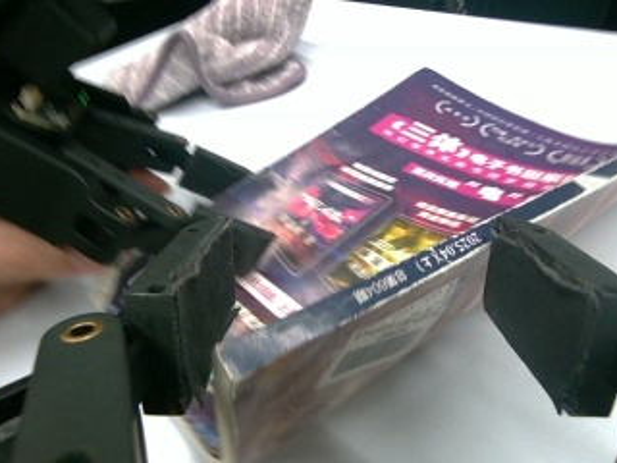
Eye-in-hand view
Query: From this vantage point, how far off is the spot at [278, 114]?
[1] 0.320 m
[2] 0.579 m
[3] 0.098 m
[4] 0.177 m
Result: 1
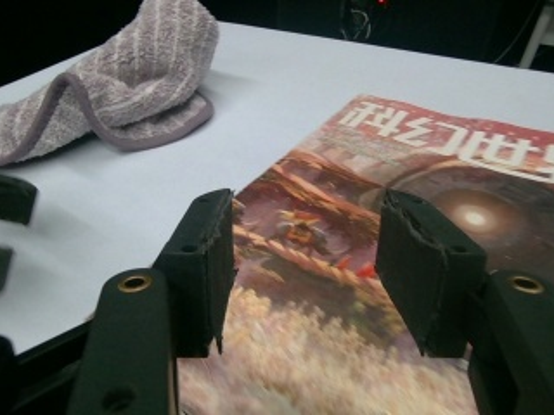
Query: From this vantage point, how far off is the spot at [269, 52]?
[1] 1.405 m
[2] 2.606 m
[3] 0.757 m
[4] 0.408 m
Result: 4
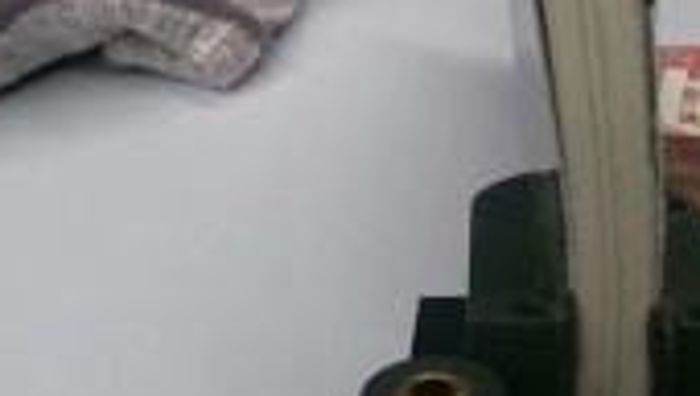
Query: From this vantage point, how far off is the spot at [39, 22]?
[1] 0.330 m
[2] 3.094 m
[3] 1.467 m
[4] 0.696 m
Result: 1
